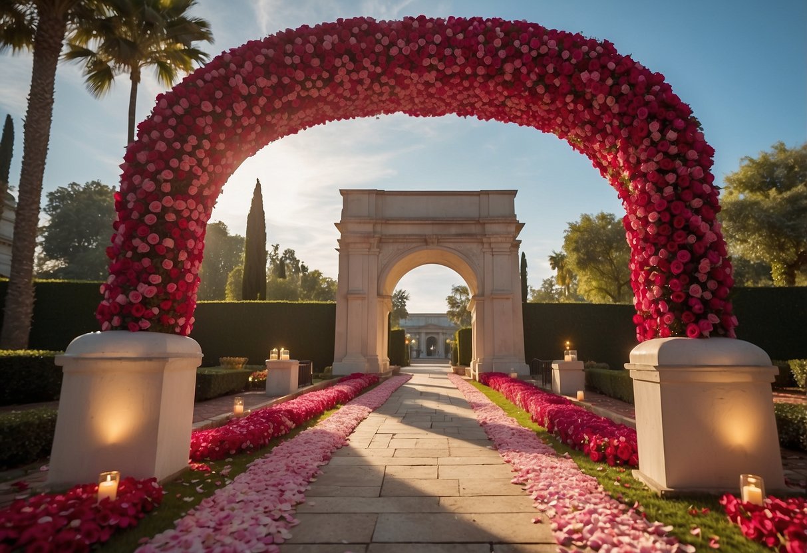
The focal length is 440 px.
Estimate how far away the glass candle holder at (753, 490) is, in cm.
318.0
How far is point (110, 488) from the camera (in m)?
3.15
